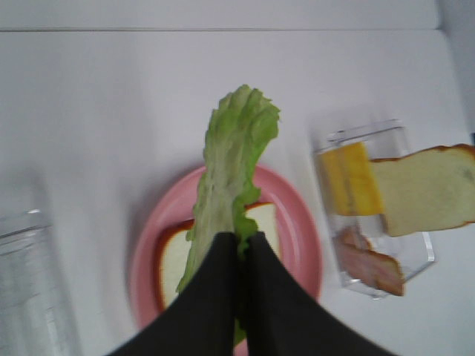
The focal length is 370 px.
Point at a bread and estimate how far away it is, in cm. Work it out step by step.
Pixel: (426, 185)
Edge pixels: (422, 151), (435, 230)
Span in pixels = √((435 − 422)² + (230 − 151)²) = 80 px
Physical span ≈ 9.9 cm
Distance from the camera = focal length × physical span / span in pixels = 370 × 9.9 / 80 = 45.8 cm
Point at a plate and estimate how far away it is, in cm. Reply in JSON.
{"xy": [300, 252], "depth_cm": 40.9}
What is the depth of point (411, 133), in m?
0.594
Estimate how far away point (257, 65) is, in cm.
44.3
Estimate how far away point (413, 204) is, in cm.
47.3
